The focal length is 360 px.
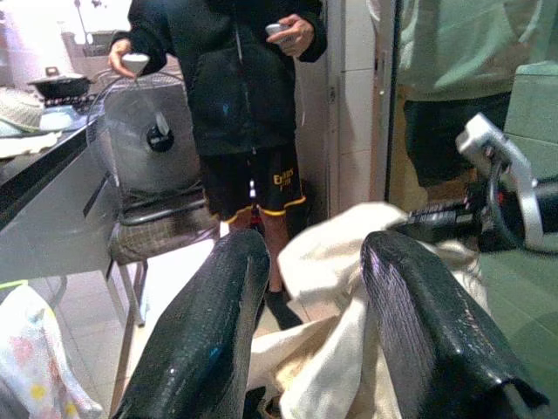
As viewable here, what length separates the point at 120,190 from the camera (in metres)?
1.284

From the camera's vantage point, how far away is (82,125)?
3.634ft

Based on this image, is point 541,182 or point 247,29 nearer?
point 541,182

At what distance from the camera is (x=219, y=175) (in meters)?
1.017

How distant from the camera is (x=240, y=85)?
92.4 cm

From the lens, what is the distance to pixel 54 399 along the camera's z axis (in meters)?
0.494

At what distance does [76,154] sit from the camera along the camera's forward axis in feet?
3.270

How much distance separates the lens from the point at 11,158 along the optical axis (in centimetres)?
81.9

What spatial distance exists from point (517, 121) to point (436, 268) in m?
0.613

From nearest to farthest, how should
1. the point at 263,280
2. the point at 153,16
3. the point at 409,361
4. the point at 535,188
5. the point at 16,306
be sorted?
1. the point at 409,361
2. the point at 263,280
3. the point at 535,188
4. the point at 16,306
5. the point at 153,16

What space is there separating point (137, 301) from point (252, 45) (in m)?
0.949

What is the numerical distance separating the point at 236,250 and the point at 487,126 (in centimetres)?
25.5

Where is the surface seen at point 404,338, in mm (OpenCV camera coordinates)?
(26, 26, 73)

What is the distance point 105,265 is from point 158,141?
429mm

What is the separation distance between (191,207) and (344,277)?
1.011 meters

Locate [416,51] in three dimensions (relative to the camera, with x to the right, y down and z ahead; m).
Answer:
(0.356, -0.424, 0.916)

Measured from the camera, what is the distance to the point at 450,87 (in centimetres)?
92.0

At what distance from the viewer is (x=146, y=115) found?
1.168m

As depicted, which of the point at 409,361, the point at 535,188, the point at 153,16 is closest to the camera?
the point at 409,361

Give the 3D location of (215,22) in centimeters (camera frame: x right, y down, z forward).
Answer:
(-16.1, -47.6, 87.0)

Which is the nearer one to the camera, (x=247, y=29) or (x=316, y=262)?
(x=316, y=262)

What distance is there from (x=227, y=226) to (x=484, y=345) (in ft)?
3.691

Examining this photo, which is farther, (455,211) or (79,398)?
(79,398)
